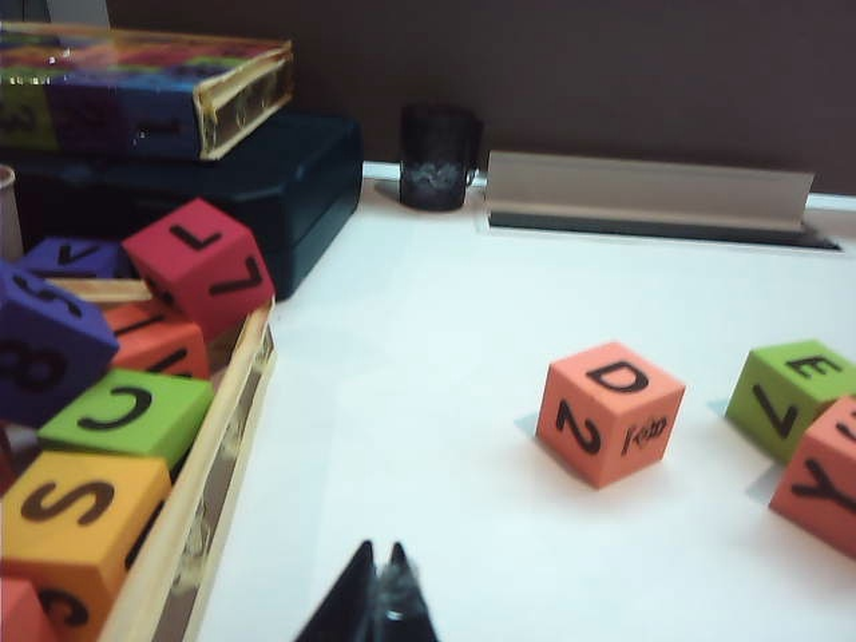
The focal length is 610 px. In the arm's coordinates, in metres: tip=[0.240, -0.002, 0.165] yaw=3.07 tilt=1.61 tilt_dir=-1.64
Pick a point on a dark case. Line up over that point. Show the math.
Dark case: pixel (256, 175)
Going straight down, the gripper lands: below the picture
Gap right in the picture ≈ -0.126 m
Gap up in the picture ≈ 0.375 m
Picture right, in the arm's axes = (cos(yaw), sin(yaw)) = (cos(3.07), sin(3.07)) = (-0.997, 0.072)
Picture up, in the arm's axes = (-sin(yaw), cos(yaw)) = (-0.072, -0.997)
Move = gap right * picture right + gap up * picture up = -0.126 * (-0.997, 0.072) + 0.375 * (-0.072, -0.997) = (0.099, -0.383) m
New position = tip + move = (0.240, -0.002) + (0.099, -0.383) = (0.339, -0.385) m
Distance to move = sqrt(0.099^2 + (-0.383)^2) = 0.396 m
Lined up to begin with (within 0.02 m)? 0.396 >= 0.02, so no
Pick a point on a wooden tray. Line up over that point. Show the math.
Wooden tray: pixel (202, 496)
Going straight down, the gripper lands: below the picture
Gap right in the picture ≈ -0.084 m
Gap up in the picture ≈ 0.121 m
Picture right, in the arm's axes = (cos(yaw), sin(yaw)) = (cos(3.07), sin(3.07)) = (-0.997, 0.072)
Picture up, in the arm's axes = (-sin(yaw), cos(yaw)) = (-0.072, -0.997)
Move = gap right * picture right + gap up * picture up = -0.084 * (-0.997, 0.072) + 0.121 * (-0.072, -0.997) = (0.075, -0.127) m
New position = tip + move = (0.240, -0.002) + (0.075, -0.127) = (0.315, -0.129) m
Distance to move = sqrt(0.075^2 + (-0.127)^2) = 0.147 m
Lined up to begin with (within 0.02 m)? 0.147 >= 0.02, so no
